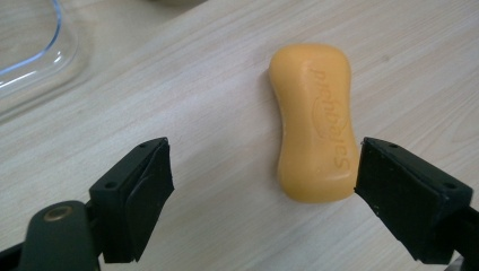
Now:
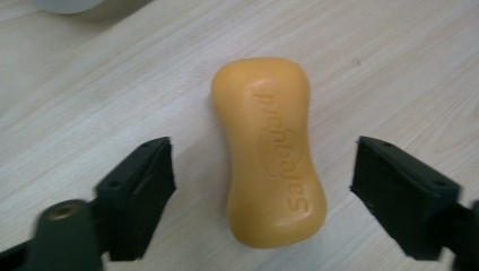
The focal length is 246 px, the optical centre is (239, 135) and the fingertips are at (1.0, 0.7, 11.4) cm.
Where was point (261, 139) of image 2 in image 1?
[314, 107]
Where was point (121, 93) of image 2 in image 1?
[191, 66]
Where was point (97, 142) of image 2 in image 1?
[169, 105]
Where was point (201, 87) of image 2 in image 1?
[256, 67]
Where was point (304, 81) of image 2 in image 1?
[348, 64]
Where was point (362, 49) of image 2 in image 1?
[390, 47]
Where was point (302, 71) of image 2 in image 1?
[345, 57]
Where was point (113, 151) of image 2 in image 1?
[181, 114]
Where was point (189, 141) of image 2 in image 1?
[244, 112]
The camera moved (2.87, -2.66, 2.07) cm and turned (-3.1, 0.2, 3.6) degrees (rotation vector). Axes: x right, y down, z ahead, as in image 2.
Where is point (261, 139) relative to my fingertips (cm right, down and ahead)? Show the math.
Same point in image 1: (314, 107)
Lens distortion: small
With the camera's turn undone = (314, 107) rotated by (3.1, -0.2, -3.6) degrees = (311, 89)
Parallax in x = 311 - 261 = 50 px
Pixels from centre = 311 - 239 = 72 px
Depth = (focal length * move right - pixels from centre * move ahead) / parallax = (246 * 2.87 - 72 * 2.07) / 50 = (706.02 - 149.04) / 50 = 556.98 / 50 = 11.1 cm
Right of the camera = (x - centre x) * depth / focal length = (261 - 239) * 11.1 / 246 = 1.0 cm
Down from the camera = (y - centre y) * depth / focal length = (139 - 135) * 11.1 / 246 = 0.2 cm
Offset = (right, down, depth) - fingertips = (1.0, 0.2, 11.1) - (1.0, 0.7, 11.4) = (0.0, -0.5, -0.3) cm
Between the fingers? yes
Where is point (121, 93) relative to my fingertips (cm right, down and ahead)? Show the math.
Same point in image 1: (191, 66)
Lens distortion: small
With the camera's turn undone = (191, 66) rotated by (3.1, -0.2, -3.6) degrees = (185, 55)
Parallax in x = 185 - 121 = 64 px
Pixels from centre = 185 - 239 = -54 px
Depth = (focal length * move right - pixels from centre * move ahead) / parallax = (246 * 2.87 - (-54) * 2.07) / 64 = (706.02 - (-111.78)) / 64 = 817.8 / 64 = 12.8 cm
Right of the camera = (x - centre x) * depth / focal length = (121 - 239) * 12.8 / 246 = -6.1 cm
Down from the camera = (y - centre y) * depth / focal length = (93 - 135) * 12.8 / 246 = -2.2 cm
Offset = (right, down, depth) - fingertips = (-6.1, -2.2, 12.8) - (1.0, 0.7, 11.4) = (-7.1, -2.9, 1.4) cm
Between the fingers? no
